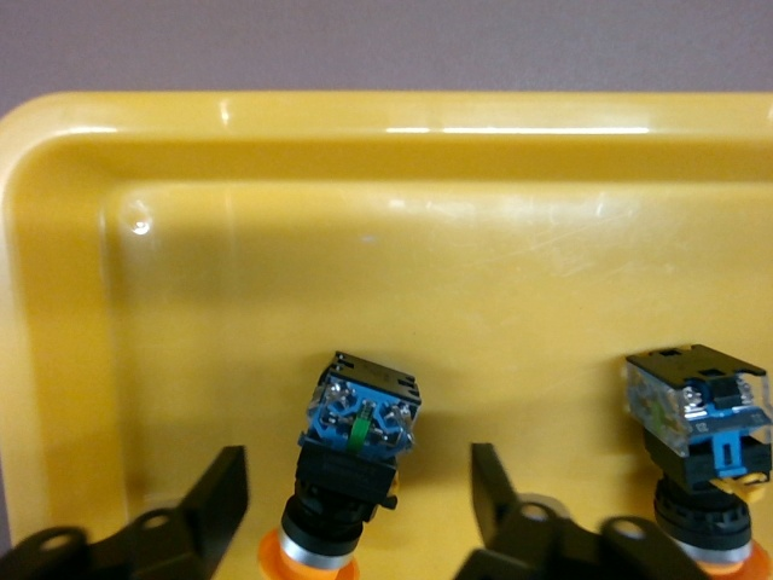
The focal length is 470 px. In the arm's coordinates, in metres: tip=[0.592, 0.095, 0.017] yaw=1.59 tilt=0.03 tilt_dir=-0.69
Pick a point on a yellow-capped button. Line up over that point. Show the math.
Yellow-capped button: at (362, 417)
Spot straight below the gripper: (358, 462)
Error right in the picture: about 0.002 m
Error up in the picture: about 0.022 m
Picture right, in the arm's axes = (cos(yaw), sin(yaw)) = (cos(1.59), sin(1.59)) = (-0.019, 1.000)
Picture up, in the arm's axes = (-sin(yaw), cos(yaw)) = (-1.000, -0.019)
Move = error right * picture right + error up * picture up = 0.002 * (-0.019, 1.000) + 0.022 * (-1.000, -0.019) = (-0.022, 0.002) m
Goal = tip + move = (0.592, 0.095) + (-0.022, 0.002) = (0.570, 0.097) m
Distance to move = sqrt((-0.022)^2 + 0.002^2) = 0.022 m
Lined up already (within 0.02 m)? 0.022 >= 0.02, so no
